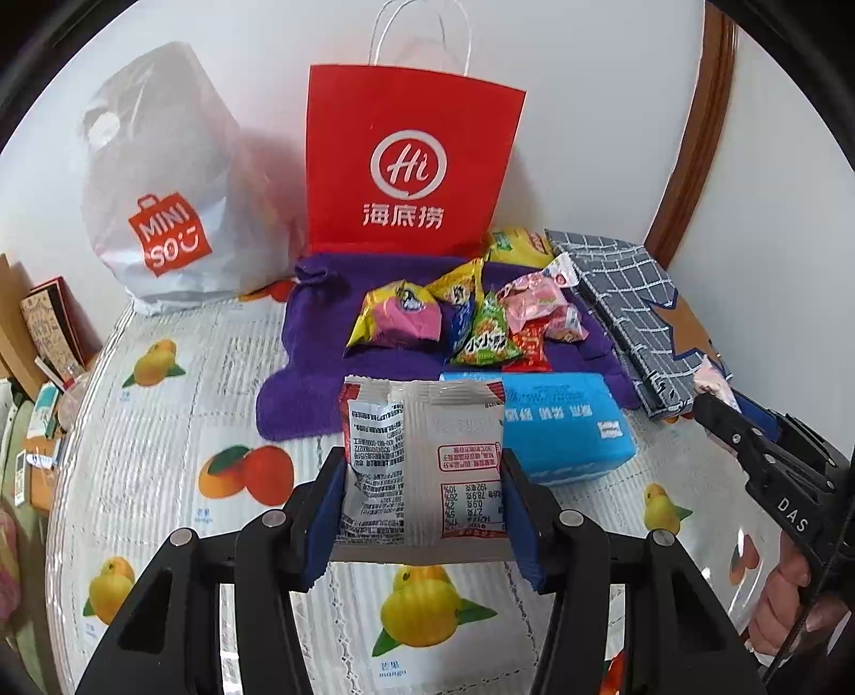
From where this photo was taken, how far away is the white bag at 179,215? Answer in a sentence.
The distance between the lens and the white bag at 179,215 is 9.5 inches.

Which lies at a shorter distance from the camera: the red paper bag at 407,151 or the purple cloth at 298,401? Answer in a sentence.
Checking the red paper bag at 407,151 against the purple cloth at 298,401, the one with less depth is the purple cloth.

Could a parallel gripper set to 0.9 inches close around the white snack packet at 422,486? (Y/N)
N.

